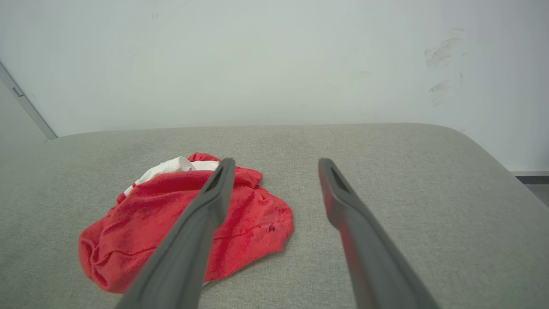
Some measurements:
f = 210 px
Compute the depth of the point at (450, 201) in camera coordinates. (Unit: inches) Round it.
roughly 11 in
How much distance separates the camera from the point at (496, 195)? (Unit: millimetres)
roughly 276 mm
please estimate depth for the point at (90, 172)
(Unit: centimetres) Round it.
roughly 39 cm
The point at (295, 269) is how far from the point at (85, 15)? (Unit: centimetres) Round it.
roughly 82 cm
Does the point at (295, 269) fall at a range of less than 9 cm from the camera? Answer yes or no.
no
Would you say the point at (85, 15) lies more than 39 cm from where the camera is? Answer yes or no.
yes
